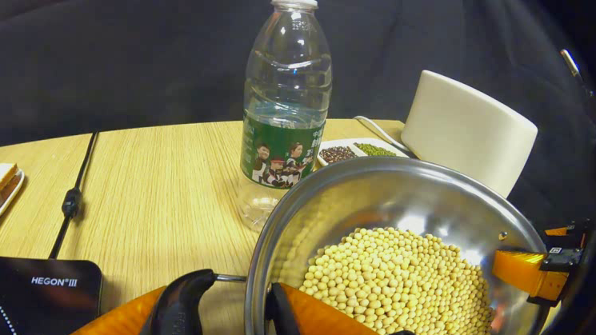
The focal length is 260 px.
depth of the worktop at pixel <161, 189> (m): 0.252
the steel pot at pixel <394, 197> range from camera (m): 0.208
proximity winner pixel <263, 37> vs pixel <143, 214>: pixel <263, 37>
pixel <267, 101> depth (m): 0.164
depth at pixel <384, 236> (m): 0.204
